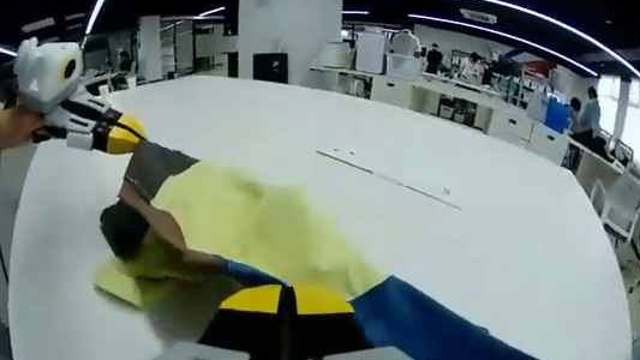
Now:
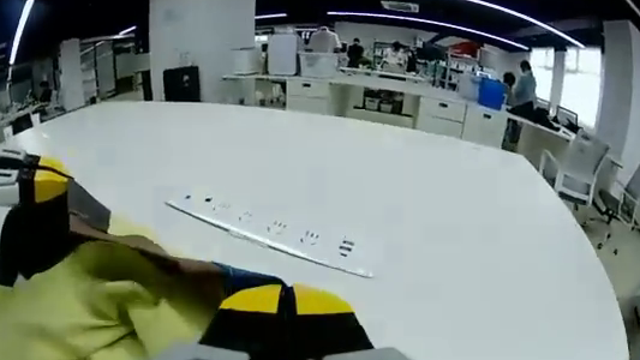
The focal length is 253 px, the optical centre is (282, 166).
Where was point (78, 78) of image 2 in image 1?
[157, 53]
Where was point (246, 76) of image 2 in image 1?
[333, 69]
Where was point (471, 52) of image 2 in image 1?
[544, 71]
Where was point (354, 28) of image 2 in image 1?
[435, 33]
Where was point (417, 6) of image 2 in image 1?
[495, 18]
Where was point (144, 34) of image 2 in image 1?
[233, 17]
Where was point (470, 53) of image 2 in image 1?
[543, 72]
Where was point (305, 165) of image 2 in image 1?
[410, 144]
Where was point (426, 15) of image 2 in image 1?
[503, 28]
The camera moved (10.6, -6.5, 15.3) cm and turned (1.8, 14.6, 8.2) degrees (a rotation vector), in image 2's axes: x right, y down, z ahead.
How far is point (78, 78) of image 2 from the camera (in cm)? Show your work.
Match in image 1: (157, 53)
Lens distortion: too large to triangulate
Depth ≈ 417.4 cm
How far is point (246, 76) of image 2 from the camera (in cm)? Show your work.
Match in image 1: (333, 69)
Lens distortion: too large to triangulate
Depth ≈ 226.1 cm
